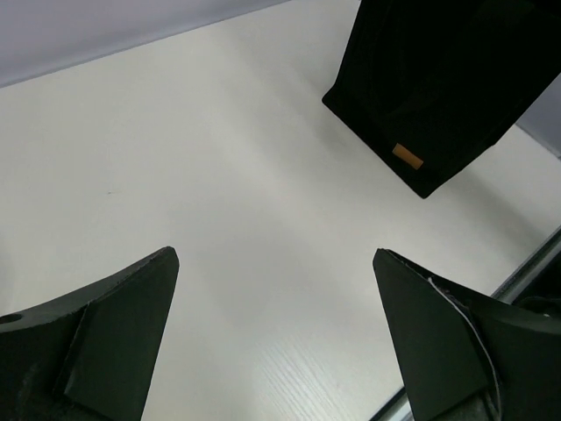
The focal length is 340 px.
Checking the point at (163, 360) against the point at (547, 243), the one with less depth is the point at (163, 360).
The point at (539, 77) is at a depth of 33.6 centimetres.
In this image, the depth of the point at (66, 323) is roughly 7.3 centimetres.
